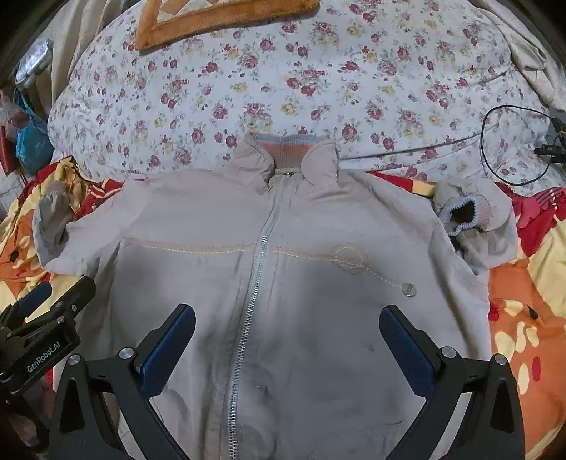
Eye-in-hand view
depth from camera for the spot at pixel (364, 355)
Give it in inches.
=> 5.4 inches
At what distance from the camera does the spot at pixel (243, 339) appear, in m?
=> 0.155 metres
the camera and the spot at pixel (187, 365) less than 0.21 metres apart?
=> yes
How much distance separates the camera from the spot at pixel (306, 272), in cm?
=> 20.4 centimetres
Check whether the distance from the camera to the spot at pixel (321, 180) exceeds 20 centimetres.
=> yes
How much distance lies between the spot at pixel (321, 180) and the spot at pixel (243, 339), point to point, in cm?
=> 21.8 centimetres
